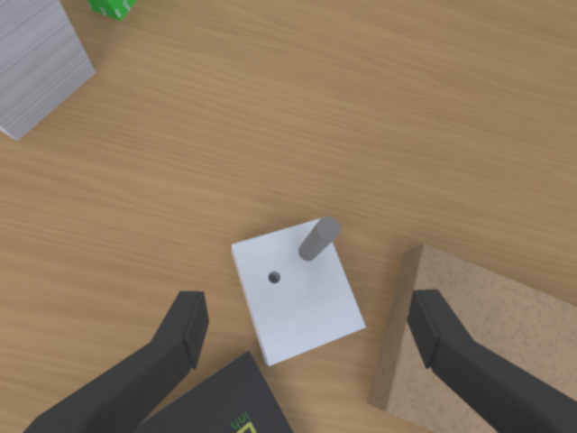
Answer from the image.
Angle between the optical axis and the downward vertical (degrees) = 22°
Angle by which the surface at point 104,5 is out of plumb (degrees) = 1°
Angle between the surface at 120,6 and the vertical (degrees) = 20°
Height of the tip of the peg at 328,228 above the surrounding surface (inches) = 1.7 in
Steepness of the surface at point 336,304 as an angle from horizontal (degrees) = 0°
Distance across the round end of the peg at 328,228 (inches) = 0.4 in
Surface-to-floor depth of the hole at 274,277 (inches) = 0.5 in
